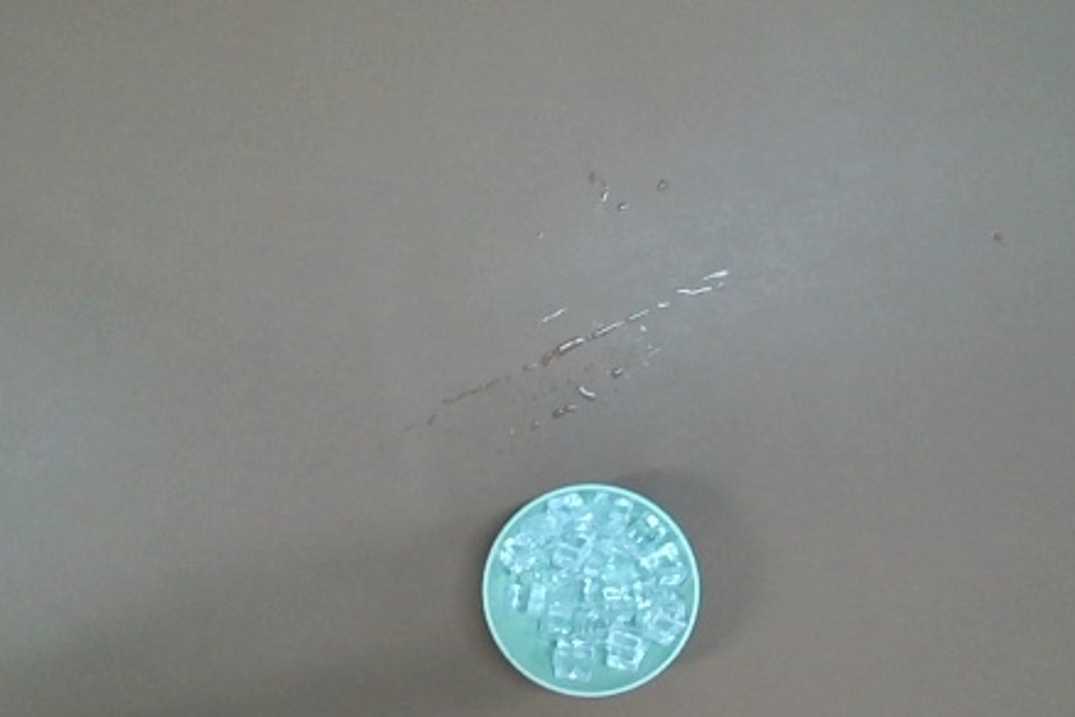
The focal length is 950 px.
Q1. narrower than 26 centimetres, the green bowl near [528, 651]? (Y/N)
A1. Y

